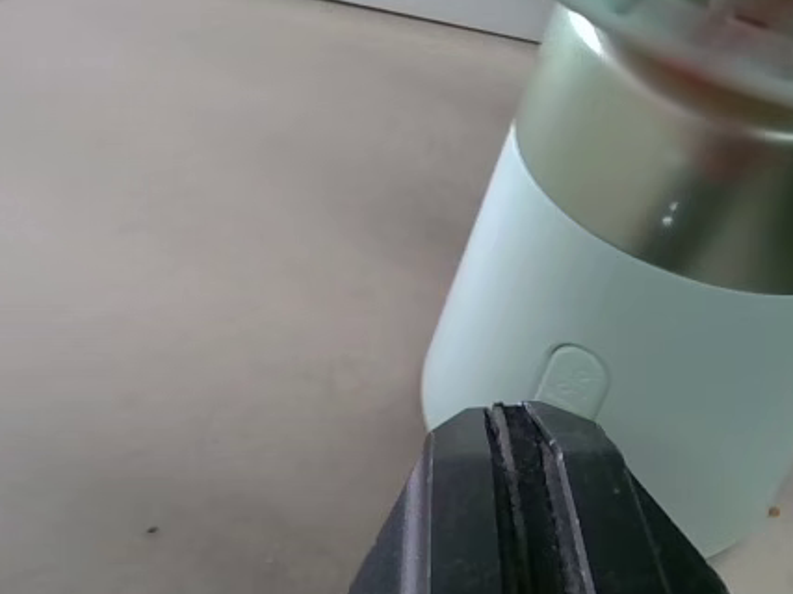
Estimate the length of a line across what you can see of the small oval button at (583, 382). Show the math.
True span: about 1.0 cm
Edge pixels: (544, 368), (607, 391)
Span in pixels = sqrt((607 - 544)^2 + (391 - 368)^2) = 67 px
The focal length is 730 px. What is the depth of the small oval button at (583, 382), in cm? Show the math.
Distance from the camera = focal length * true span / span in pixels = 730 * 1.0 / 67 = 10.9 cm
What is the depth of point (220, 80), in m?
0.234
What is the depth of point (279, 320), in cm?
16.0
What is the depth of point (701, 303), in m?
0.103
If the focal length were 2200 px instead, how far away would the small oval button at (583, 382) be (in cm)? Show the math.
Distance from the camera = focal length * true span / span in pixels = 2200 * 1.0 / 67 = 32.8 cm
